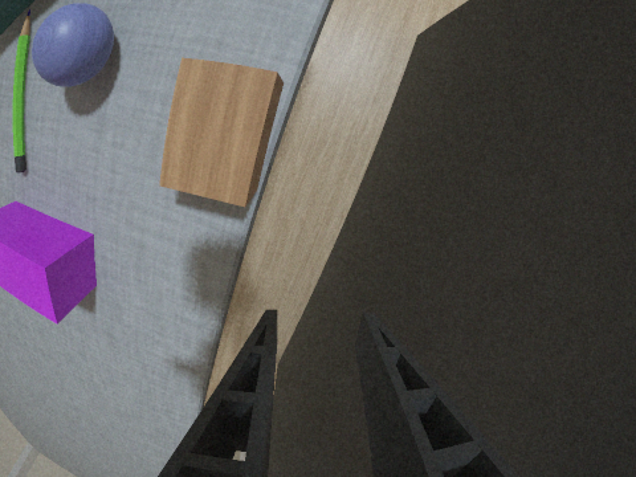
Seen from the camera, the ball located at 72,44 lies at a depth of 2in.
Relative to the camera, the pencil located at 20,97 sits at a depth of 3in.
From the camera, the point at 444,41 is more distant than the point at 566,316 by 16in.
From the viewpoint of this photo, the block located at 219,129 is 3in away.
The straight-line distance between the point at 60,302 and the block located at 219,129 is 5in.
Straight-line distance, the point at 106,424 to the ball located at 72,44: 15in.
